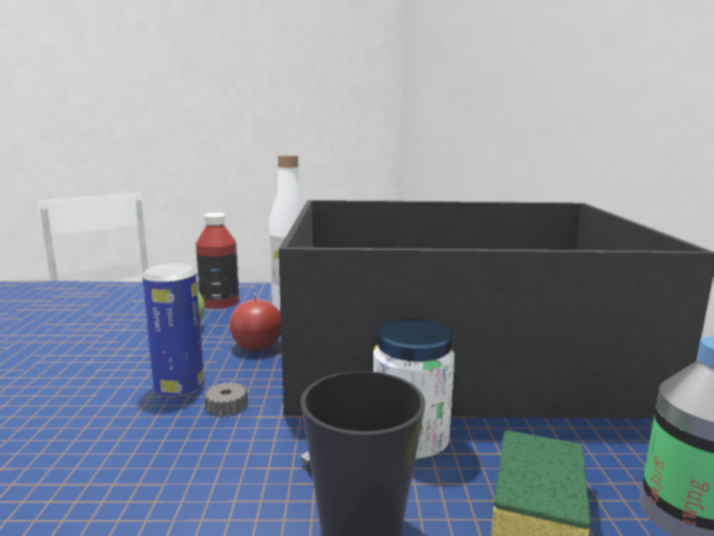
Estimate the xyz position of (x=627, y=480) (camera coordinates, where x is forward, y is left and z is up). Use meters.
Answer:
(0.444, -0.223, -0.175)

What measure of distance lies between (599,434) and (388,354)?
0.227 meters

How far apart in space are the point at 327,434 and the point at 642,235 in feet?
1.512

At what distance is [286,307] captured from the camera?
50.4 cm

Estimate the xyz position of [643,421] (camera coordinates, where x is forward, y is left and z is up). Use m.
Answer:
(0.531, -0.282, -0.151)

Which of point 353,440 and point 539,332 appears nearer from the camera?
point 353,440

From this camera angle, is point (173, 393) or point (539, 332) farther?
point (173, 393)

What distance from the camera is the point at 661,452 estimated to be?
387 millimetres

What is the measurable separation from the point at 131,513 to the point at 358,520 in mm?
179

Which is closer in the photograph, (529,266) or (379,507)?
(379,507)

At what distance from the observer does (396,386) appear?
390mm

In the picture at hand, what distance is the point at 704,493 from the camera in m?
0.366

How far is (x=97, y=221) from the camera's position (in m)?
2.342

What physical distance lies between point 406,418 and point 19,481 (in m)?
0.319

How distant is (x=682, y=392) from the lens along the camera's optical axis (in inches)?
14.71

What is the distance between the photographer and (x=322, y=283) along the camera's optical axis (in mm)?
498

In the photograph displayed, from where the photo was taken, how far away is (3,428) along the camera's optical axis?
50.9 centimetres
